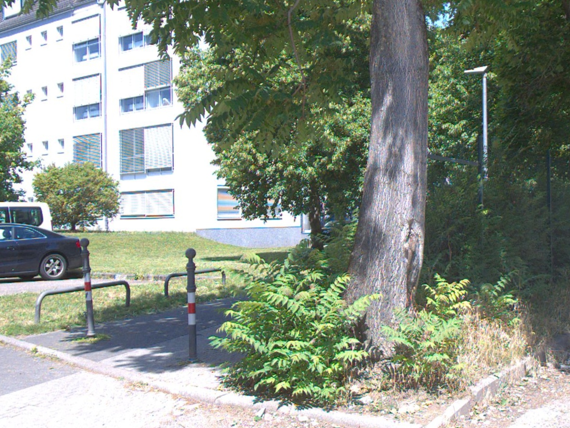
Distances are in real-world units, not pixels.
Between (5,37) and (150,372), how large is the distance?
4719 centimetres

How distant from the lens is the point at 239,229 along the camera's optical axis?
1548 inches

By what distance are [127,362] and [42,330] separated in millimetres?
2566

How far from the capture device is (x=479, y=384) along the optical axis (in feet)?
18.5

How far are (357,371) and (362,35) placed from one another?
2.81 meters

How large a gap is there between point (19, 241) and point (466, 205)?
1323 cm

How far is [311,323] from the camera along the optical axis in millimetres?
5940

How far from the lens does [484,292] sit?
823 centimetres

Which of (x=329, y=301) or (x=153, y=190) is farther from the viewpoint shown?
(x=153, y=190)

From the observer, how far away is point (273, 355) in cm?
597

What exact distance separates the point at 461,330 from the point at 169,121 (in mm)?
33507

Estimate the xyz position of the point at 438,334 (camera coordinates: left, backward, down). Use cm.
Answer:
(-117, -585, 88)

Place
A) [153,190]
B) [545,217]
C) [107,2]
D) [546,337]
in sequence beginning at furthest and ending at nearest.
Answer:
[153,190], [545,217], [107,2], [546,337]

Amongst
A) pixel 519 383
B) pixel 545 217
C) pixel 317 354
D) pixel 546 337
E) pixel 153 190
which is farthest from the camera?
pixel 153 190

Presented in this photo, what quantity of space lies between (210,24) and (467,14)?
98.8 inches

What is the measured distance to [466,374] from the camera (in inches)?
221

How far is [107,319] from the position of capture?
10803 mm

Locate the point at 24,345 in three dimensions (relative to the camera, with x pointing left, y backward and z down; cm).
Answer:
(284, -884, 137)

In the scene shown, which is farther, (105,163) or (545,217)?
(105,163)

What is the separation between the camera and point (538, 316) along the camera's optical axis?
841 centimetres

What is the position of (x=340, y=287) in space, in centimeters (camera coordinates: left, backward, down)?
(-42, -582, 52)

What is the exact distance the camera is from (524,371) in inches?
249

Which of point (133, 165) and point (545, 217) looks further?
point (133, 165)
